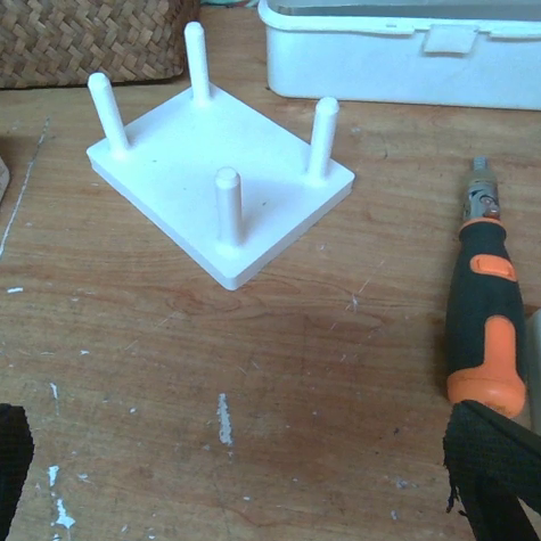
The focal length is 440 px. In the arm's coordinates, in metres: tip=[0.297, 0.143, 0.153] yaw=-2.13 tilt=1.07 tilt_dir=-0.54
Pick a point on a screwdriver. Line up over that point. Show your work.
Screwdriver: pixel (485, 321)
Spot straight below the gripper: (247, 504)
Offset right in the picture ≈ 0.120 m
Offset up in the picture ≈ 0.078 m
Picture right, in the arm's axes = (cos(yaw), sin(yaw)) = (cos(-2.13), sin(-2.13)) = (-0.531, -0.848)
Picture up, in the arm's axes = (-sin(yaw), cos(yaw)) = (0.848, -0.531)
Move = offset right · picture right + offset up · picture up = 0.120 · (-0.531, -0.848) + 0.078 · (0.848, -0.531) = (0.002, -0.143) m
Goal = tip + move = (0.297, 0.143) + (0.002, -0.143) = (0.299, 0.000) m
Distance to move = √(0.002² + (-0.143)²) = 0.143 m
Lined up before moving (within 0.02 m)? 0.143 ≥ 0.02, so no
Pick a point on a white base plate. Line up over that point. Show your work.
White base plate: pixel (182, 141)
Spot straight below the gripper: (247, 504)
Offset right in the picture ≈ -0.046 m
Offset up in the picture ≈ 0.238 m
Picture right, in the arm's axes = (cos(yaw), sin(yaw)) = (cos(-2.13), sin(-2.13)) = (-0.531, -0.848)
Picture up, in the arm's axes = (-sin(yaw), cos(yaw)) = (0.848, -0.531)
Move = offset right · picture right + offset up · picture up = -0.046 · (-0.531, -0.848) + 0.238 · (0.848, -0.531) = (0.226, -0.087) m
Goal = tip + move = (0.297, 0.143) + (0.226, -0.087) = (0.523, 0.056) m
Distance to move = √(0.226² + (-0.087)²) = 0.242 m
Lined up before moving (within 0.02 m)? 0.242 ≥ 0.02, so no
